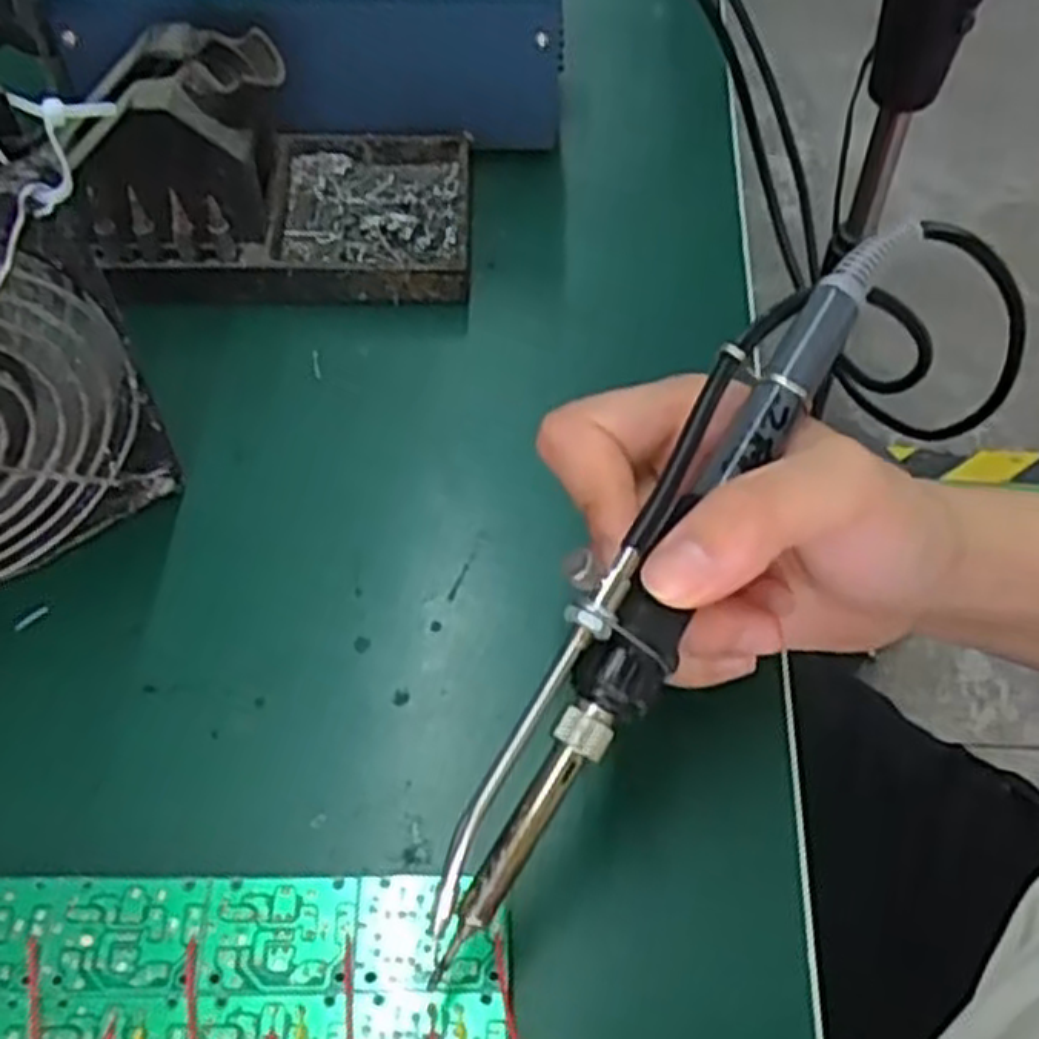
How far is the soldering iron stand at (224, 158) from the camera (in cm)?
37.2
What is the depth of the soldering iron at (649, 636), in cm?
24.4
